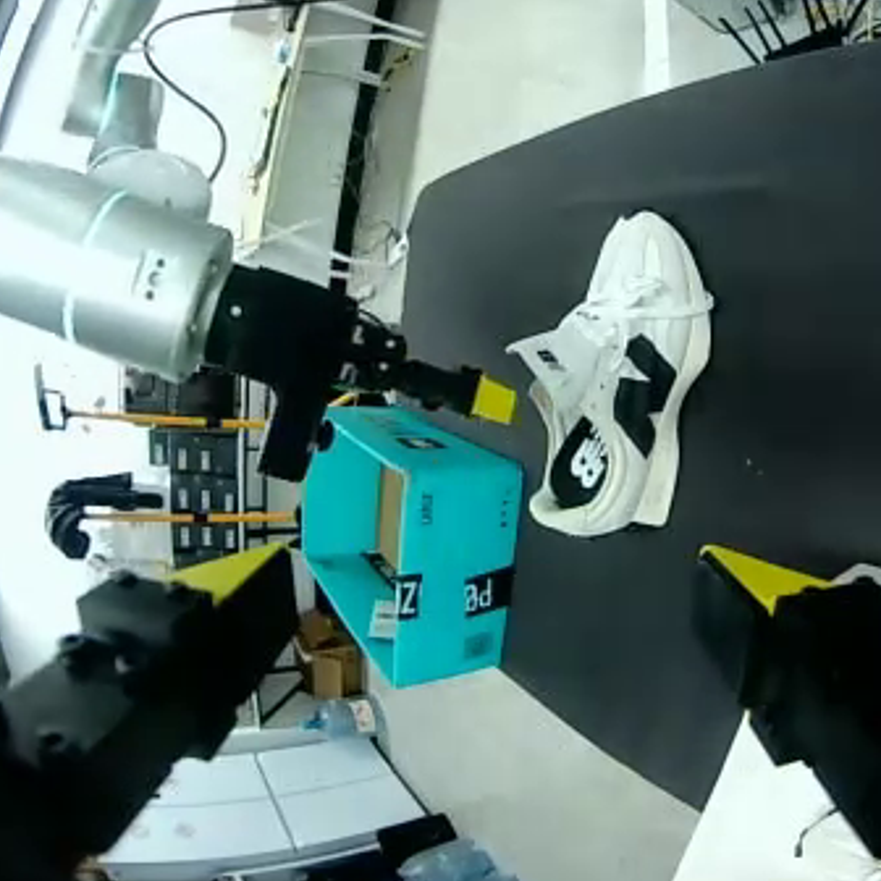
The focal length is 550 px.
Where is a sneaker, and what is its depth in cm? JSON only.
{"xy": [622, 360], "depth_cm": 43.6}
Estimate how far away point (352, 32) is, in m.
3.086
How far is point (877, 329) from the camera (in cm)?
32.2
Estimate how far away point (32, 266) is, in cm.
22.0
